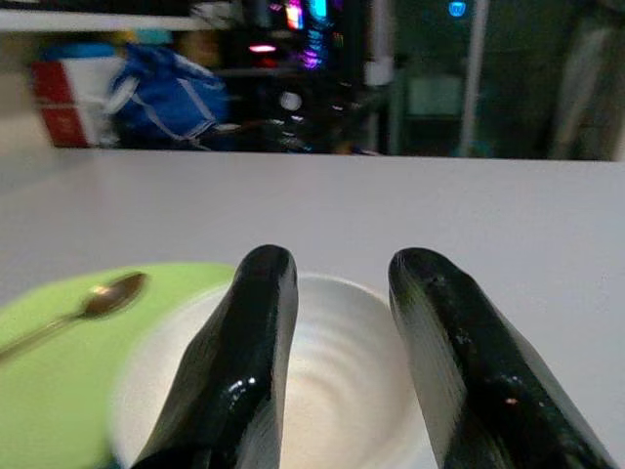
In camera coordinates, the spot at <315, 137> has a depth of 97.0 centimetres.
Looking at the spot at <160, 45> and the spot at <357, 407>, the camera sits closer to the spot at <357, 407>.
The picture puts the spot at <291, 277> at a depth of 9.4 centimetres.
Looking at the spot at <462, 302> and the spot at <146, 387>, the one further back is the spot at <146, 387>.
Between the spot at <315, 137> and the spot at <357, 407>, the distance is 83.1 centimetres.
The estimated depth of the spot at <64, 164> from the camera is 83.9 centimetres.
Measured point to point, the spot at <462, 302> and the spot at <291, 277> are 4.0 centimetres apart.
